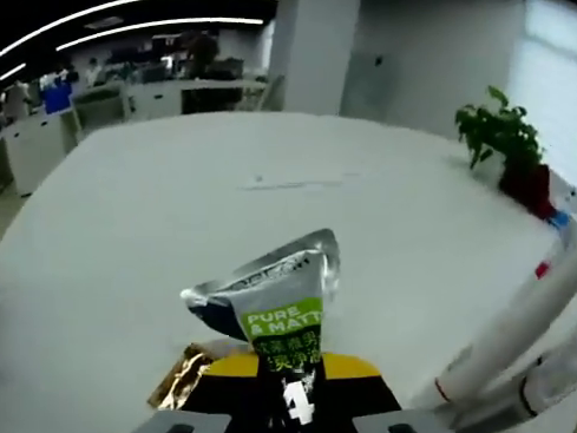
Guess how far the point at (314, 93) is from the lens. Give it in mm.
It's roughly 2583 mm from the lens.

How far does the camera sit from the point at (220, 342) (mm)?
Close to 175 mm.

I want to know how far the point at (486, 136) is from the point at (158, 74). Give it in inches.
That's roughly 164.0 in.

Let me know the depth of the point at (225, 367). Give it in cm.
The camera is 8.5 cm from the point at (225, 367).

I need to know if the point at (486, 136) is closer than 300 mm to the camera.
no

